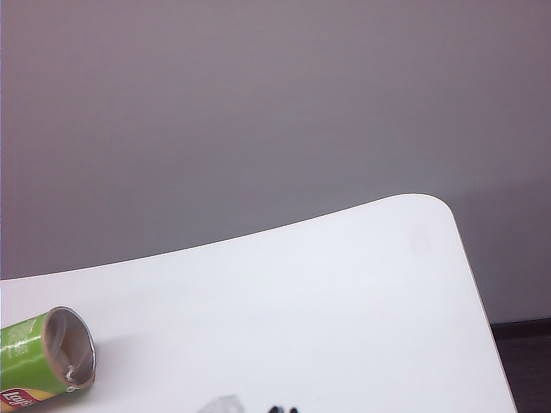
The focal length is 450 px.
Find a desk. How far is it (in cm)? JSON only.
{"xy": [350, 301], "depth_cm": 39.2}
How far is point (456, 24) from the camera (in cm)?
62.0
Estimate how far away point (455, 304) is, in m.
0.36
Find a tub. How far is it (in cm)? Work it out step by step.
Position in the image: (35, 369)
Endpoints: (28, 319), (53, 396)
Size in pixels = √((53 − 28)² + (396 − 319)²) = 81 px
Physical size ≈ 6.4 cm
Depth = focal length × physical size / size in pixels = 450 × 6.4 / 81 = 35.6 cm
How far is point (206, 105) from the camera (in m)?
0.71
